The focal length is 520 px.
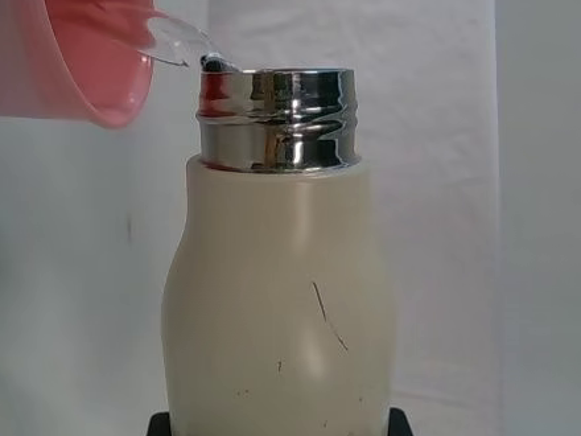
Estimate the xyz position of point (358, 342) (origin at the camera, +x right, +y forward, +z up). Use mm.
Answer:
(16, 126, -30)

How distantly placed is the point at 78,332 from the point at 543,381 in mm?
705

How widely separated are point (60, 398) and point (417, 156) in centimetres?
44.4

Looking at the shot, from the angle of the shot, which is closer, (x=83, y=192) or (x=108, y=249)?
(x=83, y=192)

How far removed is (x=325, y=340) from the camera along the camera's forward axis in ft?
0.397

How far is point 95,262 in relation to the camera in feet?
0.973

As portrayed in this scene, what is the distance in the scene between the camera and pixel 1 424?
8.25 inches

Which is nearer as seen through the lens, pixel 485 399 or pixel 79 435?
pixel 79 435

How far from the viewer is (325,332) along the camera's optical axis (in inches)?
4.76

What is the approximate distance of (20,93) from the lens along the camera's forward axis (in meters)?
0.118

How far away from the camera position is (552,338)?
2.520 feet

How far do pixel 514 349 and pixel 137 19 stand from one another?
762mm

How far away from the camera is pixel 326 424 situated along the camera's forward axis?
0.126 m

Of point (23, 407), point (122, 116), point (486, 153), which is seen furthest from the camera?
point (486, 153)

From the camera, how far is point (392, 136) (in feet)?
1.926

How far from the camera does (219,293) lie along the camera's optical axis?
12.0 cm

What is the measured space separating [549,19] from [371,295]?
2.533 ft

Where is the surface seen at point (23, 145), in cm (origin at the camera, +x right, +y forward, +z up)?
(-12.1, 22.9, 3.3)

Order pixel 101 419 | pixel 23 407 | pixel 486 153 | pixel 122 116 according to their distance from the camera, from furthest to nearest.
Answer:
pixel 486 153
pixel 101 419
pixel 23 407
pixel 122 116

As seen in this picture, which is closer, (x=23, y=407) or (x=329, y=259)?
(x=329, y=259)

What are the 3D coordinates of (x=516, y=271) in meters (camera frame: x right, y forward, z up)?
(0.333, 0.787, -0.080)

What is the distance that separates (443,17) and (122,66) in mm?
533
